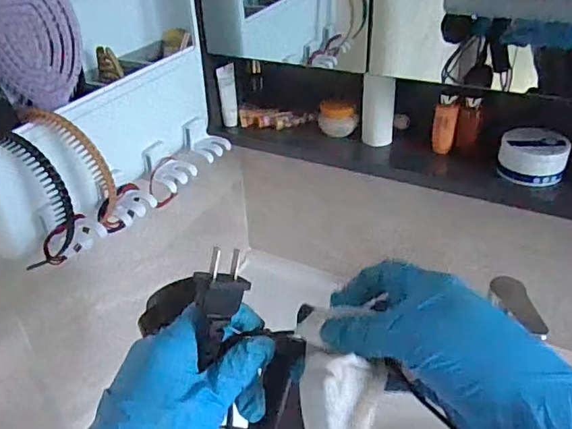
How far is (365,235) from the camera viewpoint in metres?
0.892

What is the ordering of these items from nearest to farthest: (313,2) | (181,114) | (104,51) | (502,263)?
(104,51) < (181,114) < (502,263) < (313,2)

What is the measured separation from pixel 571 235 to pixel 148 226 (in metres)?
0.582

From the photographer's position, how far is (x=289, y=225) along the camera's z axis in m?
0.964

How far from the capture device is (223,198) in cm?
90.8

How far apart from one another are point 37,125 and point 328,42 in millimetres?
593

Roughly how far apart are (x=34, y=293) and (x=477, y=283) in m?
0.605

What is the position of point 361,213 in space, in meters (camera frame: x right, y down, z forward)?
(0.127, -0.002, 0.885)

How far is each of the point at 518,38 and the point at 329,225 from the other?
16.26 inches

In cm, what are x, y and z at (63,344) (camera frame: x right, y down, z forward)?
(-28.5, 16.6, 64.3)

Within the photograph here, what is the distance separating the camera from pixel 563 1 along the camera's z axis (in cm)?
77.2

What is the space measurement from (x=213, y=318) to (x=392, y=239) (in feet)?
2.062

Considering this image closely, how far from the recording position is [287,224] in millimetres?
965

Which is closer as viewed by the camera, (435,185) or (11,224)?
(11,224)

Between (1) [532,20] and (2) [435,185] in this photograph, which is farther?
(1) [532,20]

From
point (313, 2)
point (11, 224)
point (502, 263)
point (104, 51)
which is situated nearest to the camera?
point (11, 224)

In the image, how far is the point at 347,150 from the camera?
28.71 inches

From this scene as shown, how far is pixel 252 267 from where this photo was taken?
1.006 m

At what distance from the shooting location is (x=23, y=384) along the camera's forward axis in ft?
1.966

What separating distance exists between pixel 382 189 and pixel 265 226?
9.66 inches

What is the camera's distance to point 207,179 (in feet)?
2.771

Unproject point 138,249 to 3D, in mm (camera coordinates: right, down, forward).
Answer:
(-215, 52, 740)

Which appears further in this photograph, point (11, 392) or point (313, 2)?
point (313, 2)
